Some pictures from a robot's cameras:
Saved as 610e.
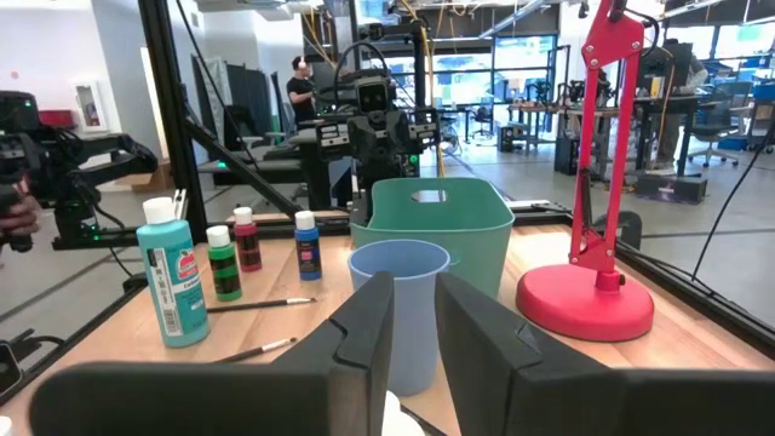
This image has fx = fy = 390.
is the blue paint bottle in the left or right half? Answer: left
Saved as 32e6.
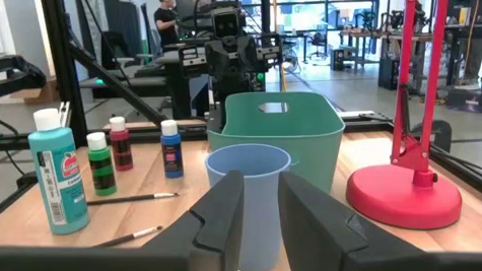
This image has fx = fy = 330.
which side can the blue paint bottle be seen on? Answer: left
